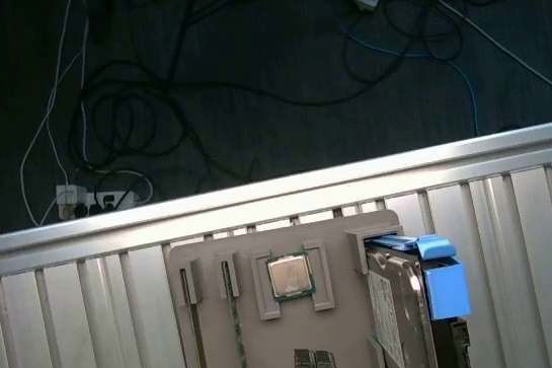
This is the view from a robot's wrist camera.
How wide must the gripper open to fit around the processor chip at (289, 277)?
3.4 cm
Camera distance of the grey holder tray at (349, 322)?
35.4 cm
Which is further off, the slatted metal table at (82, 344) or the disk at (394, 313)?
The slatted metal table
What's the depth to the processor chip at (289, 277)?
34.6 cm
